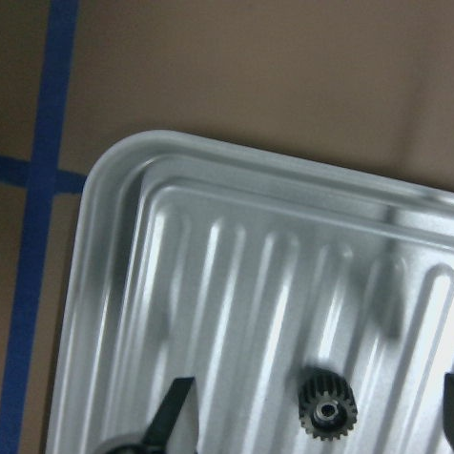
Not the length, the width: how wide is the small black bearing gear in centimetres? It's about 2.1cm across.
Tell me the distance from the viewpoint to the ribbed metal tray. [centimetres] Roughly 16.5cm.
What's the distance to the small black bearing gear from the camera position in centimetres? 16.4cm, roughly.
